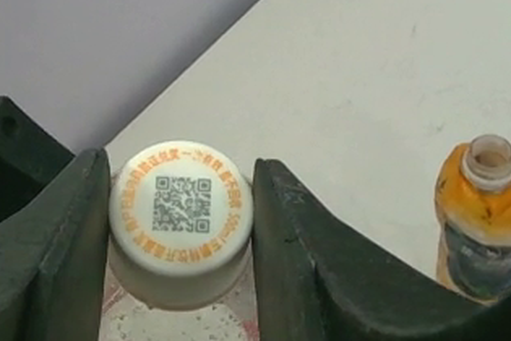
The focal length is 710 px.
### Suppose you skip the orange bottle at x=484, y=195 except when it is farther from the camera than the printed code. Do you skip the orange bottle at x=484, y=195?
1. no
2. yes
1.

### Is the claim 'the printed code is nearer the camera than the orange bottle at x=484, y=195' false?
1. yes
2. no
2.

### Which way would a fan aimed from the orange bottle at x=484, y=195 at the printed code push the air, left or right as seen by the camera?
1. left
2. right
1.

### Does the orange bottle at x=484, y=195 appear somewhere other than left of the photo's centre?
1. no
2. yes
2.

